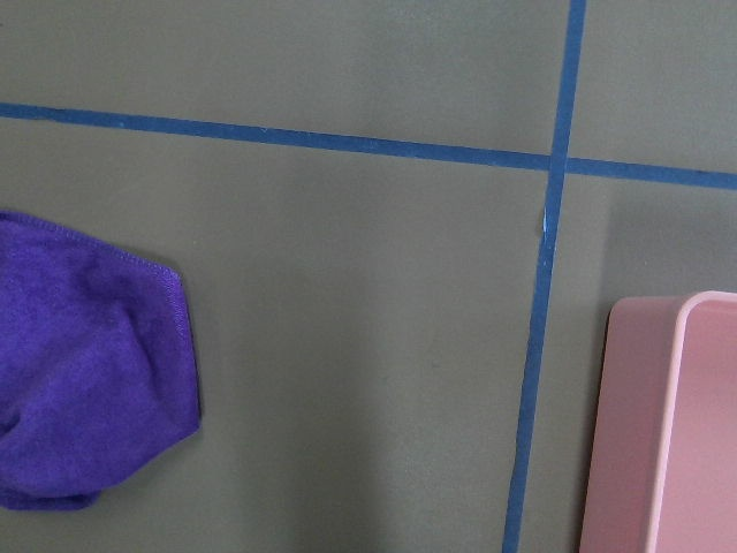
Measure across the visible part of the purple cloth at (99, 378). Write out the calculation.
Real span ≈ 16.0 cm
Edges: (99, 241), (99, 491)
Apparent span = 491 - 241 = 250 px
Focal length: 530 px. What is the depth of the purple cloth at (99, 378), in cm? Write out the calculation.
Distance from the camera = focal length · real span / apparent span = 530 · 16.0 / 250 = 33.9 cm
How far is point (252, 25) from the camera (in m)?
0.353
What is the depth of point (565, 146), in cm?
34.2
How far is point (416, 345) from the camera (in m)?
0.351
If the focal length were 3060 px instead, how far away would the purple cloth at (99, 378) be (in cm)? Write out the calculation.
Distance from the camera = focal length · real span / apparent span = 3060 · 16.0 / 250 = 195.8 cm
